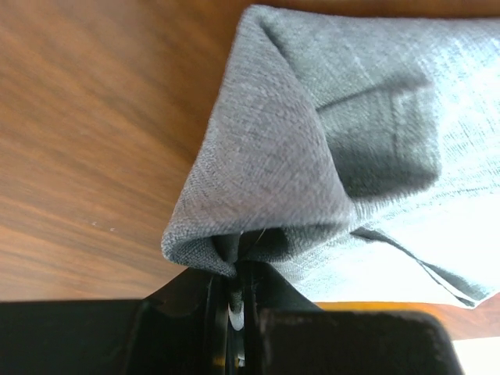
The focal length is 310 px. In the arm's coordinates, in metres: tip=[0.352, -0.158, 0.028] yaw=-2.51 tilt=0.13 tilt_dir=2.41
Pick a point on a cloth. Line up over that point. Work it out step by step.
Cloth: pixel (351, 144)
Spot straight below the gripper: (238, 217)
Gap right in the image ≈ 0.041 m
Gap up in the image ≈ 0.056 m
Image right, in the arm's axes = (cos(yaw), sin(yaw)) = (cos(-2.51), sin(-2.51)) = (-0.807, -0.590)
Image up, in the arm's axes = (-sin(yaw), cos(yaw)) = (0.590, -0.807)
Move = gap right * image right + gap up * image up = 0.041 * (-0.807, -0.590) + 0.056 * (0.590, -0.807) = (0.000, -0.069) m
Goal = tip + move = (0.352, -0.158) + (0.000, -0.069) = (0.352, -0.227) m
Distance to move = sqrt(0.000^2 + (-0.069)^2) = 0.069 m
Lined up already (within 0.02 m)? 0.069 >= 0.02, so no
